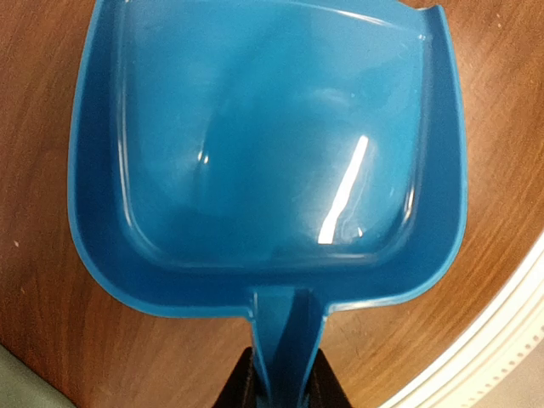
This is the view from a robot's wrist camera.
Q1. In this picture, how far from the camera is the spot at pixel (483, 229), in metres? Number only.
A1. 0.133

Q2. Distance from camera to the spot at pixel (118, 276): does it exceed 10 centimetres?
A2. Nope.

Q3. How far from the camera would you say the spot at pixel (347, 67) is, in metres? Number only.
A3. 0.088

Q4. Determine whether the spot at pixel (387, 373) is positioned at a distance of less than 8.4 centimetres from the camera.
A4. Nope.

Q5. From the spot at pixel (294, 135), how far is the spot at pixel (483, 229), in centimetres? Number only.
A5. 12.4

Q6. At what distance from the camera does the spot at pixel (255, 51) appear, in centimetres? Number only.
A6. 8.3

